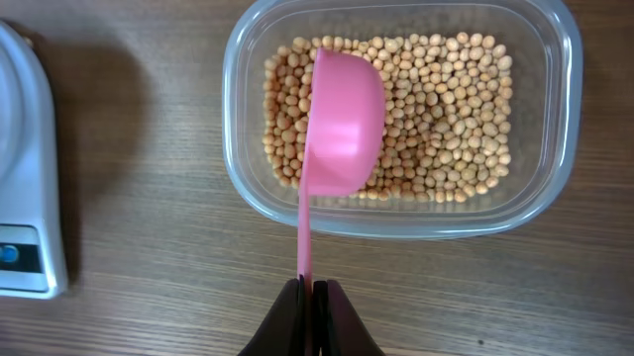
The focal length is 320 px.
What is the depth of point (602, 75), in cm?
19.9
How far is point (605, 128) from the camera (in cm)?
20.1
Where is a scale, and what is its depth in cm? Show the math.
Position in the image: (34, 278)
Edge pixels: (33, 53), (33, 298)
Span in the image = 298 − 53 = 245 px
True span ≈ 18.6 cm
Depth = focal length × true span / span in the image = 320 × 18.6 / 245 = 24.3 cm
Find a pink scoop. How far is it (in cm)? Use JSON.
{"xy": [347, 120], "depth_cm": 11.5}
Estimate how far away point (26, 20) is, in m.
0.25
